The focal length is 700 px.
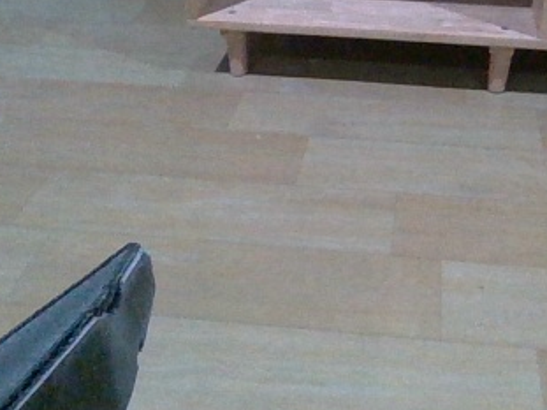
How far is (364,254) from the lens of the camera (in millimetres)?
860

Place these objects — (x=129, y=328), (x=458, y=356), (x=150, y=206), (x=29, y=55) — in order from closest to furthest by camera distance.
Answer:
(x=129, y=328) < (x=458, y=356) < (x=150, y=206) < (x=29, y=55)

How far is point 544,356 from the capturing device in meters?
0.72

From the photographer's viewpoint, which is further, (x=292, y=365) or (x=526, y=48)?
(x=526, y=48)

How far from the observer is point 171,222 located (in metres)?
0.93

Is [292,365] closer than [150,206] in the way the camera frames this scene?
Yes

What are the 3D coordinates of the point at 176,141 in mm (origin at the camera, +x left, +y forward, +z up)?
(142, 1075, 96)

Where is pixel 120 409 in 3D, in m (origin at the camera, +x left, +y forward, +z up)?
(0.020, 0.099, -0.027)

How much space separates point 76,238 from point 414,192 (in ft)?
1.43

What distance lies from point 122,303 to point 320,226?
0.81m

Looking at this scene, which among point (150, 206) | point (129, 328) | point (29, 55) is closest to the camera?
point (129, 328)

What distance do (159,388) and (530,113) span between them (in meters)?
0.71

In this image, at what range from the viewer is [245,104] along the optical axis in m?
1.15

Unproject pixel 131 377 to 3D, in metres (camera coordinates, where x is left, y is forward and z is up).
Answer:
(0.019, 0.101, -0.023)

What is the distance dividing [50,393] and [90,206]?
35.81 inches

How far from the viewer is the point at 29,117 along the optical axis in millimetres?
1154

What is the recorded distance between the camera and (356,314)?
787mm

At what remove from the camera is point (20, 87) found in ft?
4.06

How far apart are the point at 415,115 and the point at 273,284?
42.1cm

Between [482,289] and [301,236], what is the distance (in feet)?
0.76

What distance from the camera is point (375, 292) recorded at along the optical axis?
810mm

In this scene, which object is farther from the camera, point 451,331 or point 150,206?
point 150,206

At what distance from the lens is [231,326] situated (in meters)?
0.79
